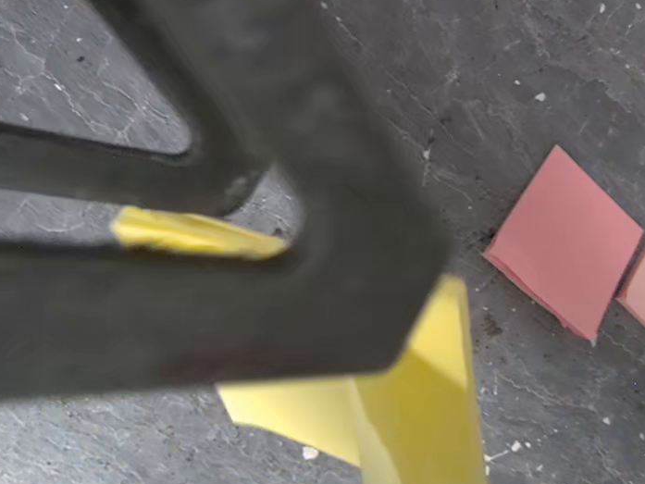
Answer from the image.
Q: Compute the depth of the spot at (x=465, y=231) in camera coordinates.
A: 13.0 in
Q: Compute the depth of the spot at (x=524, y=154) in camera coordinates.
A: 13.3 in
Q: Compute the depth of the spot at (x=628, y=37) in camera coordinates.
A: 13.8 in
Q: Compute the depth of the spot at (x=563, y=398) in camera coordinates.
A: 13.4 in
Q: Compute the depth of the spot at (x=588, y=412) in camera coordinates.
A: 13.5 in
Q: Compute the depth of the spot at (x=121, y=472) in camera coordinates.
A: 11.9 in
